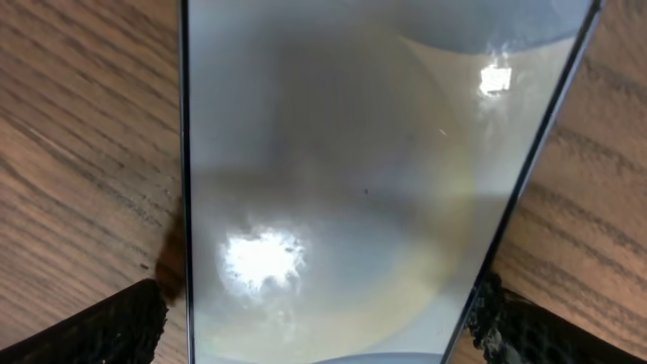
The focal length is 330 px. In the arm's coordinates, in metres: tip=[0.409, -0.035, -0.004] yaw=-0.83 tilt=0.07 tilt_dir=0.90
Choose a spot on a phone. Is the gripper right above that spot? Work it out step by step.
Phone: at (371, 105)
Spot straight below the gripper: (321, 292)
Offset right in the image ~ 0.012 m
Offset up in the image ~ 0.056 m
Image right, in the arm's axes = (cos(yaw), sin(yaw)) = (cos(-0.83), sin(-0.83)) = (0.675, -0.738)
Image up, in the arm's axes = (-sin(yaw), cos(yaw)) = (0.738, 0.675)
Move = offset right * image right + offset up * image up = 0.012 * (0.675, -0.738) + 0.056 * (0.738, 0.675) = (0.049, 0.029) m
New position = tip + move = (0.409, -0.035) + (0.049, 0.029) = (0.458, -0.006) m
Length of the move = sqrt(0.049**2 + 0.029**2) = 0.057 m
Lined up (within 0.02 m)? 0.057 >= 0.02, so no
